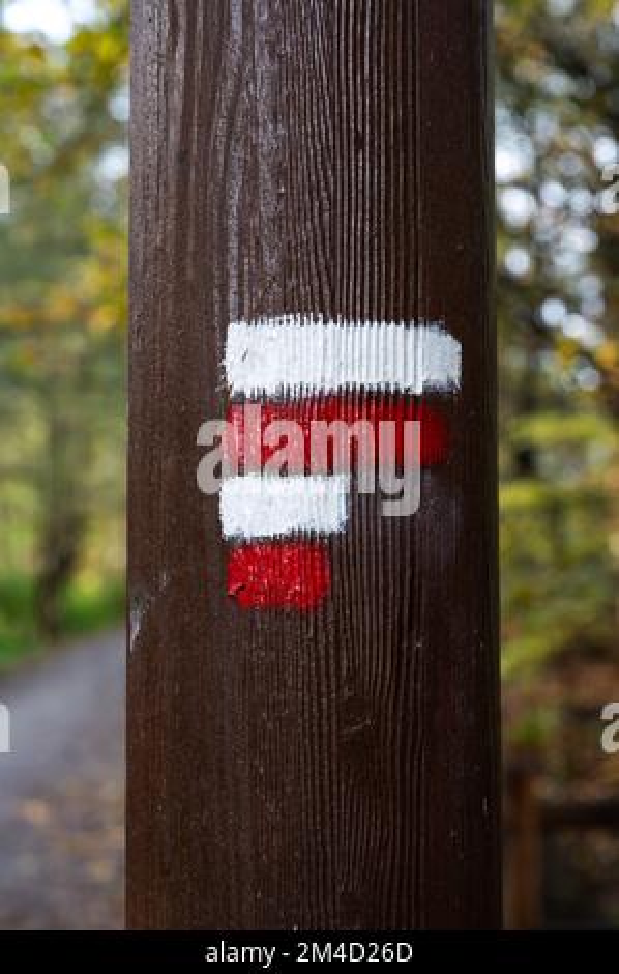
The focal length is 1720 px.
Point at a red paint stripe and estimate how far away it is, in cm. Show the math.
Position in the image: (338, 413)
Endpoints: (228, 421), (448, 427)
Size in pixels = sqrt((448 - 228)^2 + (427 - 421)^2) = 220 px
Real size ≈ 9.2 cm
Distance from the camera = focal length * real size / size in pixels = 1720 * 9.2 / 220 = 71.9 cm
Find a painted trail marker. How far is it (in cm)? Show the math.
Position in the image: (307, 398)
Endpoints: (239, 604), (375, 322)
Size in pixels = sqrt((375 - 239)^2 + (604 - 322)^2) = 313 px
Real size ≈ 13.1 cm
Distance from the camera = focal length * real size / size in pixels = 1720 * 13.1 / 313 = 72.0 cm
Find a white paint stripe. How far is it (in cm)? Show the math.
Position in the image: (338, 357)
Endpoints: (226, 355), (460, 357)
Size in pixels = sqrt((460 - 226)^2 + (357 - 355)^2) = 234 px
Real size ≈ 9.8 cm
Distance from the camera = focal length * real size / size in pixels = 1720 * 9.8 / 234 = 72.0 cm
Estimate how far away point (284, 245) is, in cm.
71.7
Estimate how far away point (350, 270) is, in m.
0.719
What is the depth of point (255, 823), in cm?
71.2
